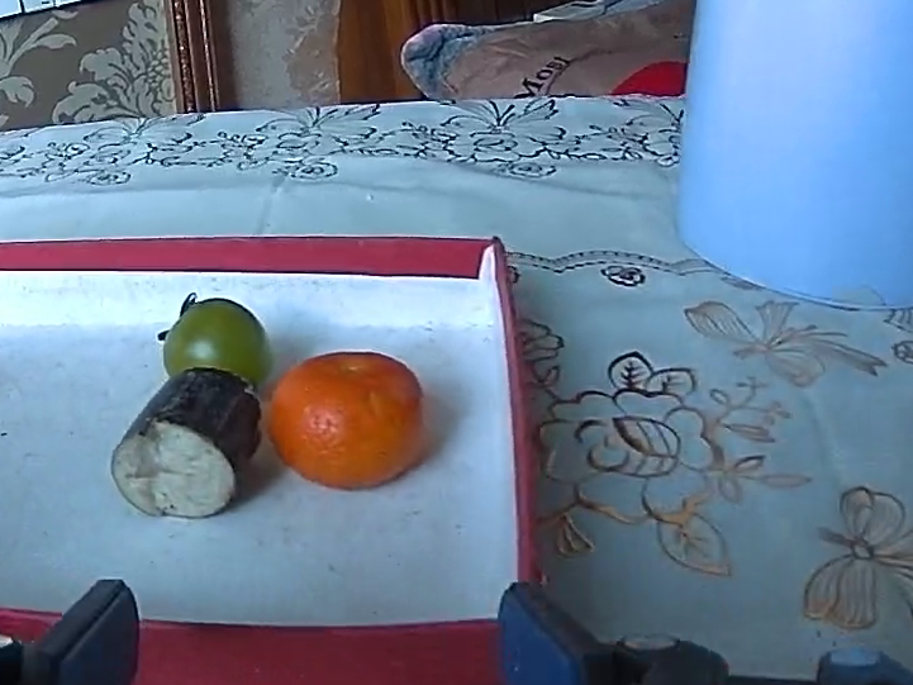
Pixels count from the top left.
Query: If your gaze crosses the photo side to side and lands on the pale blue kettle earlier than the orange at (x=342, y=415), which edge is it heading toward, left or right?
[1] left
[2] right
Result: [1]
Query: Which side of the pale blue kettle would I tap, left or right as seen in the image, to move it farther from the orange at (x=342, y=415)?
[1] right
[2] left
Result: [2]
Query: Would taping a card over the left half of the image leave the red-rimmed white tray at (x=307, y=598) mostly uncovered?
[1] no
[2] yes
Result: [1]
